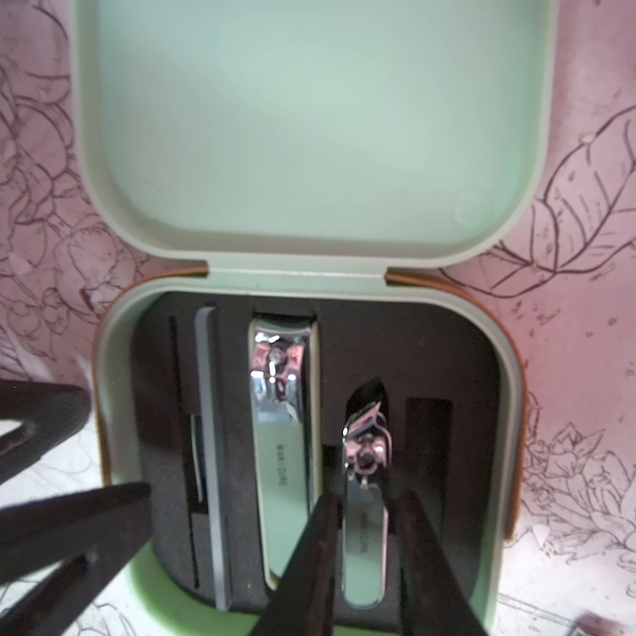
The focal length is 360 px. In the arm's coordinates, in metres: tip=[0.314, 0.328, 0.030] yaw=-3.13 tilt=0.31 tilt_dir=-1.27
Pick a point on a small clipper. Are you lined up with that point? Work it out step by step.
Small clipper: at (364, 529)
Going straight down, the gripper lands at: (370, 500)
Offset right in the image: about -0.001 m
Offset up in the image: about -0.009 m
Image right, in the arm's axes = (cos(yaw), sin(yaw)) = (cos(-3.13), sin(-3.13)) = (-1.000, -0.012)
Image up, in the arm's axes = (-sin(yaw), cos(yaw)) = (0.012, -1.000)
Move = offset right * image right + offset up * image up = -0.001 * (-1.000, -0.012) + (-0.009) * (0.012, -1.000) = (0.001, 0.009) m
Goal = tip + move = (0.314, 0.328) + (0.001, 0.009) = (0.315, 0.337) m
Distance to move = sqrt(0.001^2 + 0.009^2) = 0.009 m
Lined up (within 0.02 m)? 0.009 < 0.02, so yes
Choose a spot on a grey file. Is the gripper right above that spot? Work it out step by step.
Grey file: at (212, 441)
Going straight down, the gripper lands at: (370, 500)
Offset right in the image: about -0.044 m
Offset up in the image: about 0.016 m
Image right, in the arm's axes = (cos(yaw), sin(yaw)) = (cos(-3.13), sin(-3.13)) = (-1.000, -0.012)
Image up, in the arm's axes = (-sin(yaw), cos(yaw)) = (0.012, -1.000)
Move = offset right * image right + offset up * image up = -0.044 * (-1.000, -0.012) + 0.016 * (0.012, -1.000) = (0.044, -0.015) m
Goal = tip + move = (0.314, 0.328) + (0.044, -0.015) = (0.358, 0.313) m
Distance to move = sqrt(0.044^2 + (-0.015)^2) = 0.046 m
Lined up (within 0.02 m)? 0.046 >= 0.02, so no
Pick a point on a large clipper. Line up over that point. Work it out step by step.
Large clipper: at (281, 441)
Going straight down, the gripper lands at: (370, 500)
Offset right in the image: about -0.024 m
Offset up in the image: about 0.017 m
Image right, in the arm's axes = (cos(yaw), sin(yaw)) = (cos(-3.13), sin(-3.13)) = (-1.000, -0.012)
Image up, in the arm's axes = (-sin(yaw), cos(yaw)) = (0.012, -1.000)
Move = offset right * image right + offset up * image up = -0.024 * (-1.000, -0.012) + 0.017 * (0.012, -1.000) = (0.024, -0.017) m
Goal = tip + move = (0.314, 0.328) + (0.024, -0.017) = (0.338, 0.311) m
Distance to move = sqrt(0.024^2 + (-0.017)^2) = 0.029 m
Lined up before the move (within 0.02 m)? 0.029 >= 0.02, so no
